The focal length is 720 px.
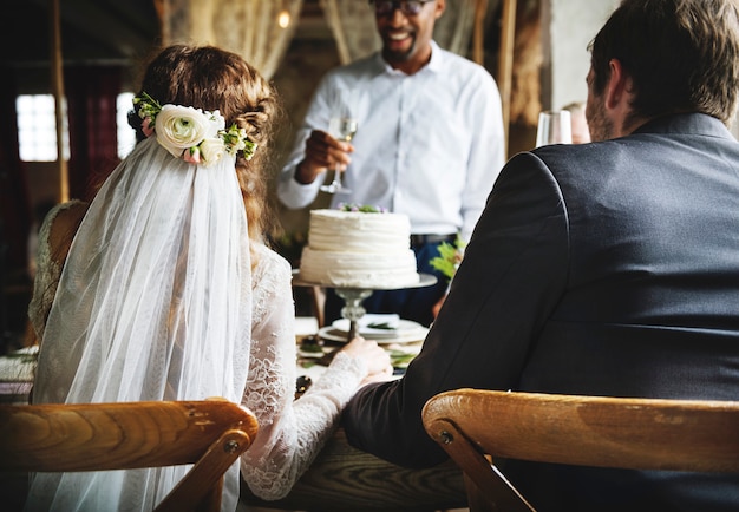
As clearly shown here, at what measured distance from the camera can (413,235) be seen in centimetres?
331

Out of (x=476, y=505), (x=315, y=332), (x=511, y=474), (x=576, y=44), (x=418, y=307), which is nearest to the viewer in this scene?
(x=476, y=505)

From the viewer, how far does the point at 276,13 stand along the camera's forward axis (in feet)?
20.7

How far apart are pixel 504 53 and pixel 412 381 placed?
13.3ft

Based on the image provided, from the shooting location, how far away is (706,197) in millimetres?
1214

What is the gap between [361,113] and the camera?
3592mm

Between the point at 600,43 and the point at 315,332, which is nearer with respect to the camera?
the point at 600,43

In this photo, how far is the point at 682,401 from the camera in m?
0.94

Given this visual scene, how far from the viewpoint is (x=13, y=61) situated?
11.5 m

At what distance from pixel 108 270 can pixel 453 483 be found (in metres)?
0.80

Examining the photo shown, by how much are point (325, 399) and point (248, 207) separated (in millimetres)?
443

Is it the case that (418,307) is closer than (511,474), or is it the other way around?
(511,474)

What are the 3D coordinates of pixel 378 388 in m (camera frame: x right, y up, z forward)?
(0.02, -0.27, 1.47)

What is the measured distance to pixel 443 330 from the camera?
124 cm

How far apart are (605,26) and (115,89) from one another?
12.2m

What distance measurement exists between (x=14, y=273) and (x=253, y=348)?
993 centimetres

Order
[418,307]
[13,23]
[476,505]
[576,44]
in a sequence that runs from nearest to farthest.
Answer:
[476,505] → [418,307] → [576,44] → [13,23]

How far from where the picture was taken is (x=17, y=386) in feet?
5.53

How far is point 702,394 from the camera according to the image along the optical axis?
1.15 metres

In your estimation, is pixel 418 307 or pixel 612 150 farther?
pixel 418 307

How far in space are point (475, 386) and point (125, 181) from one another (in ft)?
2.46

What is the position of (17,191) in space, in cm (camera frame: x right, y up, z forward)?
(-578, 105, 1183)

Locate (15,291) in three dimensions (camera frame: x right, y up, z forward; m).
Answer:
(-4.34, -0.44, 8.87)
